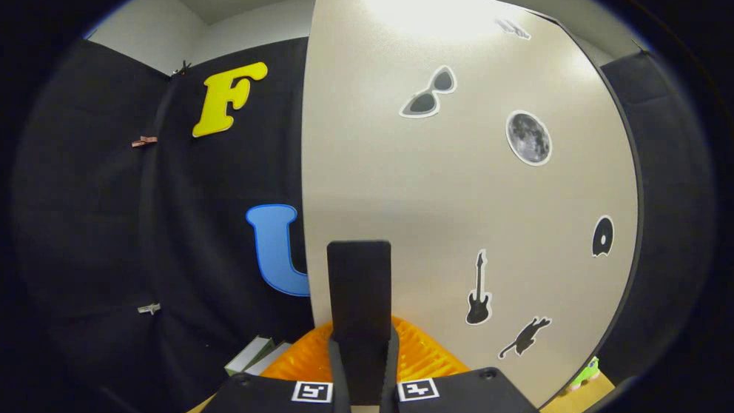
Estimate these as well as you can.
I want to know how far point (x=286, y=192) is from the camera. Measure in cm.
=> 65.7 centimeters
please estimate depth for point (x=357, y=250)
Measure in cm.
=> 11.4 centimeters
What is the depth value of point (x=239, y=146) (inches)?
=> 26.3 inches
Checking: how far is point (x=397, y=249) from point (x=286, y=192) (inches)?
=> 22.5 inches
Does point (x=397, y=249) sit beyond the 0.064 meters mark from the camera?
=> Yes
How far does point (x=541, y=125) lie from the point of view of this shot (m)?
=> 0.145 meters
